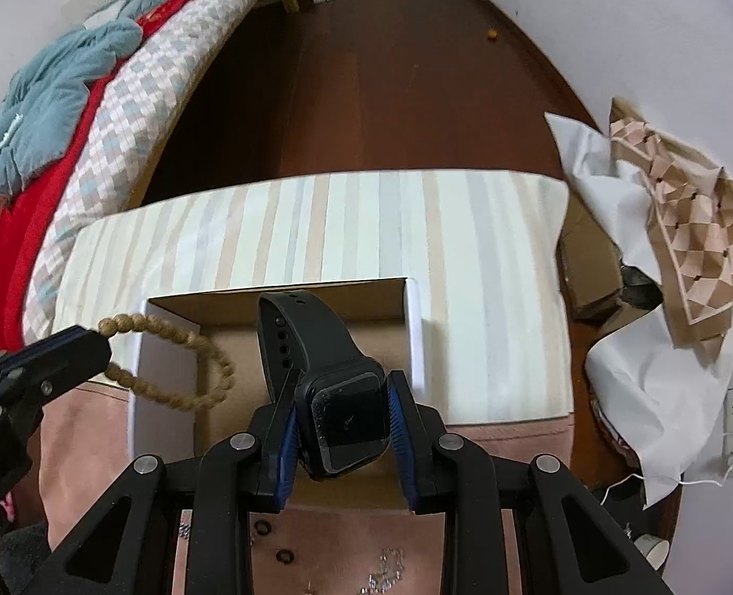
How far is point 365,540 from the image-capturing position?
0.18 m

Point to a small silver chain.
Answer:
(382, 582)

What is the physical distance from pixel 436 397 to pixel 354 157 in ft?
2.67

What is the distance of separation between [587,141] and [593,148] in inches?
0.81

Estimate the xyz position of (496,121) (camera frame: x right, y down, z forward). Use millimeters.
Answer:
(422, -554, 867)

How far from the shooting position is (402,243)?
10.03 inches

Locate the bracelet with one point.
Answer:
(189, 354)

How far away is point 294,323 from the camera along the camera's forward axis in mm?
112

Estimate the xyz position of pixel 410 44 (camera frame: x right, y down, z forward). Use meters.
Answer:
(0.207, -1.067, 1.067)

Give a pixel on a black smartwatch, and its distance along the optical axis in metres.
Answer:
[342, 407], 0.098 metres

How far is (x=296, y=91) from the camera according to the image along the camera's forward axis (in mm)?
1025

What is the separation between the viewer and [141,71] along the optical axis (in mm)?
441

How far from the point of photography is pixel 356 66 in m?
1.04

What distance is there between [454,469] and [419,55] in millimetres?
1400

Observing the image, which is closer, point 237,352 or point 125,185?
point 237,352

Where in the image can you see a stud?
(310, 590)

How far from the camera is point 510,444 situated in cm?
19.5

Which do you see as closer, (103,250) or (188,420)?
(188,420)

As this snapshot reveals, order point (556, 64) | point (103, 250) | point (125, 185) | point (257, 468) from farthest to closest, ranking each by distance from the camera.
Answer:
point (556, 64) → point (125, 185) → point (103, 250) → point (257, 468)

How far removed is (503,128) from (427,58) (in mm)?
482

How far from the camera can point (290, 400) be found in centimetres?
9.8
